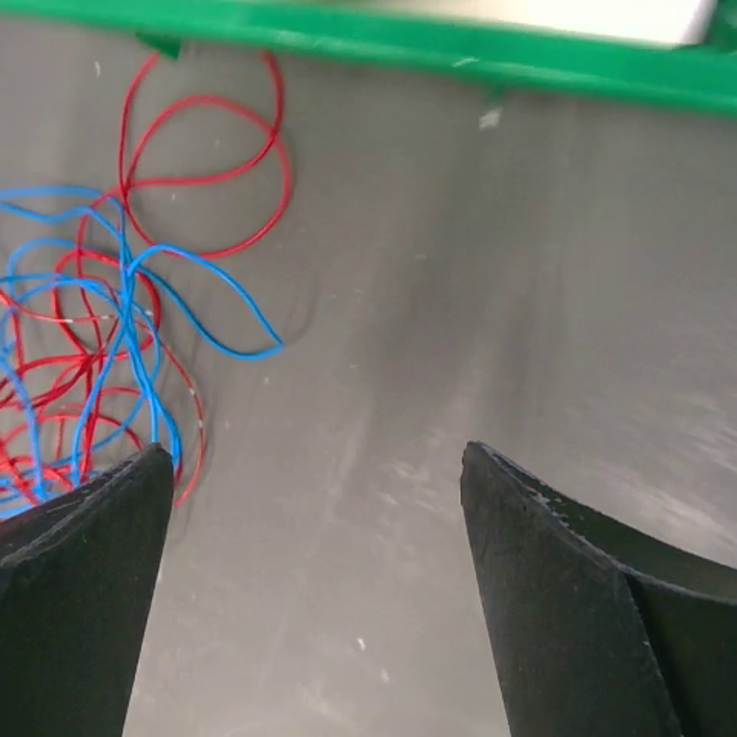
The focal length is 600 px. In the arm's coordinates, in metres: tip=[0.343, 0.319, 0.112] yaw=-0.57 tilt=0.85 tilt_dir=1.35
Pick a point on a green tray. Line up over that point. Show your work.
Green tray: at (711, 69)
Going straight down, the gripper lands at: (401, 408)
Error right in the image ≈ 0.085 m
Error up in the image ≈ 0.088 m
Image right, in the arm's axes = (cos(yaw), sin(yaw)) = (cos(-0.57), sin(-0.57)) = (0.842, -0.540)
Image up, in the arm's axes = (-sin(yaw), cos(yaw)) = (0.540, 0.842)
Move = error right × image right + error up × image up = 0.085 × (0.842, -0.540) + 0.088 × (0.540, 0.842) = (0.119, 0.028) m
Target = tip + move = (0.343, 0.319) + (0.119, 0.028) = (0.462, 0.347) m
Length of the move = √(0.119² + 0.028²) = 0.122 m
Lined up before moving (within 0.02 m)? 0.122 ≥ 0.02, so no
